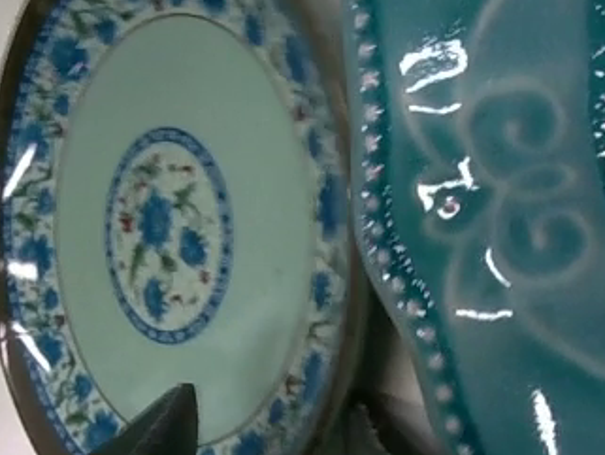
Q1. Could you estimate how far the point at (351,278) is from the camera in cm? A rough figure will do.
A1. 13 cm.

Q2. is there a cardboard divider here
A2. No.

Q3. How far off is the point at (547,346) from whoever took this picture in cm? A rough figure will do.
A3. 10 cm.

